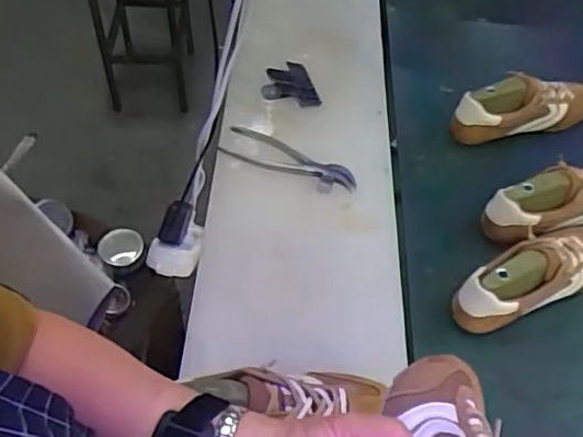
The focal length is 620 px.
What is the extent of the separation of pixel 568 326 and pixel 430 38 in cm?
61.9

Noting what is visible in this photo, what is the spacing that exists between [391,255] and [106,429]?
42.6 cm

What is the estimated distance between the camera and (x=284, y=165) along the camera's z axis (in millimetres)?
851

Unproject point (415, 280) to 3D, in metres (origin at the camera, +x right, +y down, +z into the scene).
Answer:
(0.162, 0.081, 0.798)

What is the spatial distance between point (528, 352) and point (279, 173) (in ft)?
1.281

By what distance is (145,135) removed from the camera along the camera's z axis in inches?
83.94

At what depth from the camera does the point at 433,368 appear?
45.7 centimetres

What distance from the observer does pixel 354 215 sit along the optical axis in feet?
2.574

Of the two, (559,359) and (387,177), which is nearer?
(559,359)

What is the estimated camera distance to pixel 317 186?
83.0cm

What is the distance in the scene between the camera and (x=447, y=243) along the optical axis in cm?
83.0

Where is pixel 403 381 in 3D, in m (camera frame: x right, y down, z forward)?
(0.080, 0.116, 0.436)

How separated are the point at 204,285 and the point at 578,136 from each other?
2.143 ft

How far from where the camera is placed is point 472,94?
35.92 inches

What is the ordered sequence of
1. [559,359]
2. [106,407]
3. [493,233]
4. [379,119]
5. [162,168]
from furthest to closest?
[162,168] > [379,119] > [493,233] > [559,359] > [106,407]

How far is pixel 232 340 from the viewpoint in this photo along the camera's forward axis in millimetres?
766

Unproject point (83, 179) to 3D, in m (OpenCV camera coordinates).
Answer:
(-0.675, -0.128, 2.054)

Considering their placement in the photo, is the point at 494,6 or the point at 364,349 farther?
the point at 494,6

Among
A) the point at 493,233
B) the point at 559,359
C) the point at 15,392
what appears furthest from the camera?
the point at 493,233

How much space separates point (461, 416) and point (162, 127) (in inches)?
72.98

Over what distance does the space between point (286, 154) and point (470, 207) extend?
0.882 ft

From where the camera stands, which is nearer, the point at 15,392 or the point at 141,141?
the point at 15,392

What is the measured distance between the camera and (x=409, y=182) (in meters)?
0.907
